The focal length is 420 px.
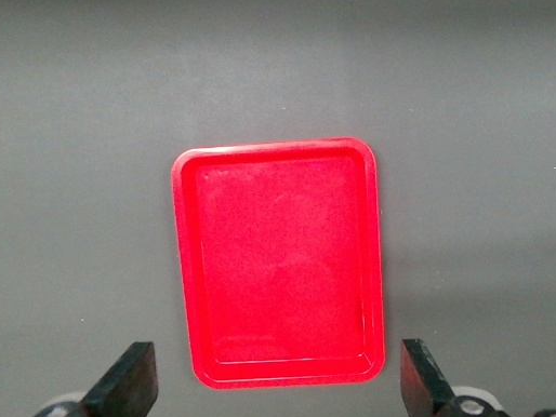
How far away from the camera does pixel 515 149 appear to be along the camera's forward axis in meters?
0.537

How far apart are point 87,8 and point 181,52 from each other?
5.37 inches

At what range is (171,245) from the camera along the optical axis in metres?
0.598

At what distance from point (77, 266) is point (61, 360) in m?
0.147

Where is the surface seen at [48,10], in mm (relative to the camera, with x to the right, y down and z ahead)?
(-303, -262, 573)

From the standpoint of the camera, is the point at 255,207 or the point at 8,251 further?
the point at 8,251

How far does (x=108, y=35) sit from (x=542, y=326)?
2.353ft

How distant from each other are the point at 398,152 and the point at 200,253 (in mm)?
304

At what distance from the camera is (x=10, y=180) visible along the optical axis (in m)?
0.607

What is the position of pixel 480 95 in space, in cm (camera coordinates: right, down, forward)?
(26.7, -14.9, 53.3)

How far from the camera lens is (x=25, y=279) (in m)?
0.624

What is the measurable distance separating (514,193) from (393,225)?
169mm

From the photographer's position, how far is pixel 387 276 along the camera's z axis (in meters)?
0.575

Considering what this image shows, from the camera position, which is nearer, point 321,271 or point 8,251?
point 321,271

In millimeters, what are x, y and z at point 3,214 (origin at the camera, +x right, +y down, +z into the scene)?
(-386, 9, 614)

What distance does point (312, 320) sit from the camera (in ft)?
1.941

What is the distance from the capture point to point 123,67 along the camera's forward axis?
573 millimetres

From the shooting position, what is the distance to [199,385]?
2.036ft

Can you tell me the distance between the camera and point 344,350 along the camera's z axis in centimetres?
59.2

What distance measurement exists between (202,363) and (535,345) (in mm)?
472
